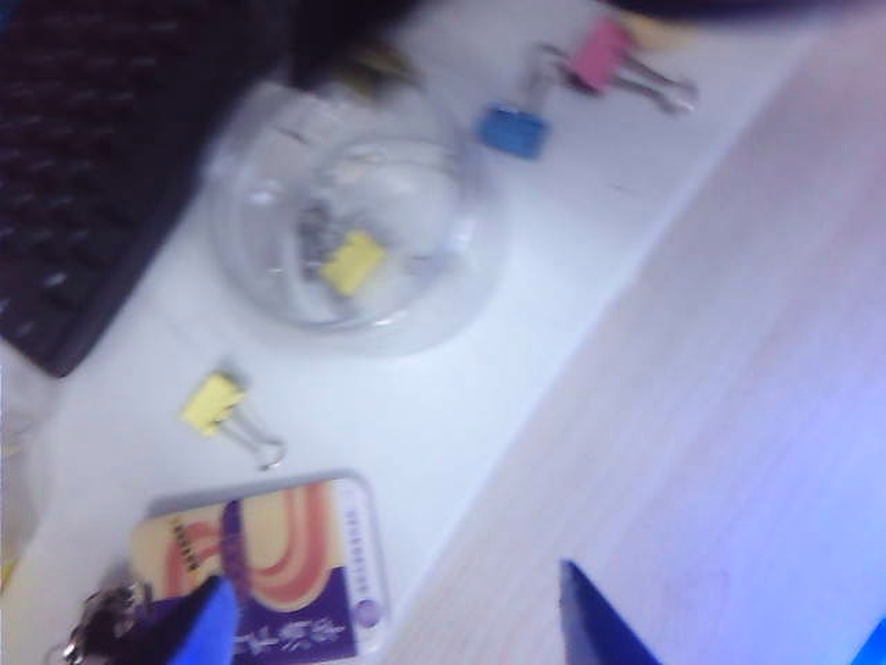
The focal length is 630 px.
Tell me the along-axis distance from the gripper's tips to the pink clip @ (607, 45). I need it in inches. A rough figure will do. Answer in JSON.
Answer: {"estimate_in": 8}
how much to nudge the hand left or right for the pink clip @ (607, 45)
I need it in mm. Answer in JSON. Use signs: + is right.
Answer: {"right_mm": 68}
